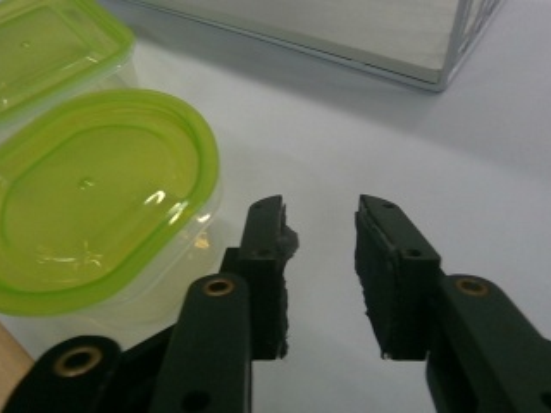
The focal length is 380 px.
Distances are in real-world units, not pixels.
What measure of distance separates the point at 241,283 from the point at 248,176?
0.150 meters

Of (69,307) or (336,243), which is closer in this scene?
(69,307)

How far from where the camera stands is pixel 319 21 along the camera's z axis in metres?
0.270

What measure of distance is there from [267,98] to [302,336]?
159 mm

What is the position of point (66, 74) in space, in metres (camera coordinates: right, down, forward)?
(-0.121, -0.076, 0.219)

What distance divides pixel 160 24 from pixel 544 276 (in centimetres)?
33.9

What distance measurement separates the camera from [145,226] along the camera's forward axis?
146 millimetres

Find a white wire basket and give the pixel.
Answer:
(407, 43)

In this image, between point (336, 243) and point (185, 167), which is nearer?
point (185, 167)

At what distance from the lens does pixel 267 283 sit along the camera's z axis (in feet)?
0.250

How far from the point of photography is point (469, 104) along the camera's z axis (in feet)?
0.725

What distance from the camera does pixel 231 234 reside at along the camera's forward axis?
19.7 cm

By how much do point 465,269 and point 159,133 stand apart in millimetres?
151

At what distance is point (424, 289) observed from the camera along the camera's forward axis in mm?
72

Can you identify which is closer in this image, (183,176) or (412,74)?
(183,176)

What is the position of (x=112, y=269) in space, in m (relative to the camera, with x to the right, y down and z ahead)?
(-0.057, 0.022, 0.134)

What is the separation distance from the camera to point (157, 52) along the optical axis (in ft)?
1.010

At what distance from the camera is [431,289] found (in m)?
0.072
